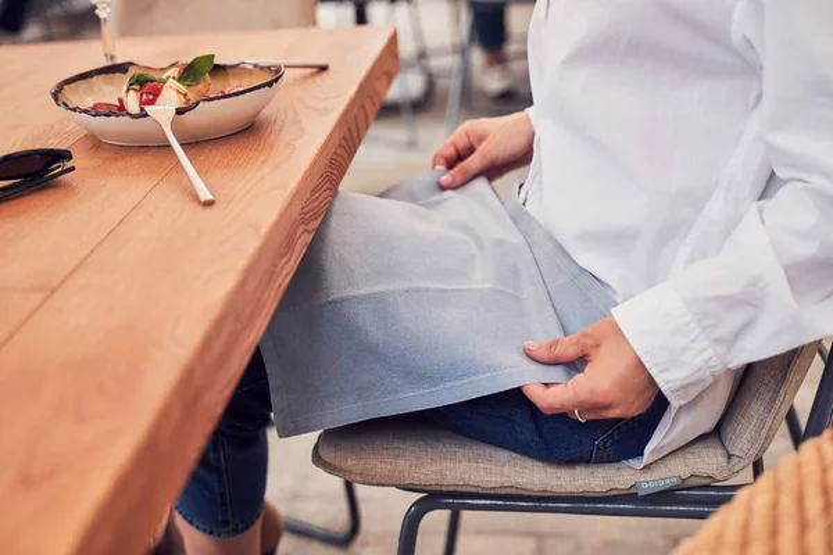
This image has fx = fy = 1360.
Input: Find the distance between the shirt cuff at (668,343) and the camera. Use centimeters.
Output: The camera is 127.6 cm from the shirt cuff at (668,343).
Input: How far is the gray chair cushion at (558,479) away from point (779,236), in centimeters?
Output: Just about 31.9 cm.
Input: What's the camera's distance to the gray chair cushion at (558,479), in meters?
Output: Roughly 1.348 m from the viewpoint.
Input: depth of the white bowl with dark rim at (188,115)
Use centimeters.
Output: Looks like 134.9 cm.
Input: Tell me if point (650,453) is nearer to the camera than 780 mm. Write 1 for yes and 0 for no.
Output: 0
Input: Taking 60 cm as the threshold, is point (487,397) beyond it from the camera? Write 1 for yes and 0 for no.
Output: 1
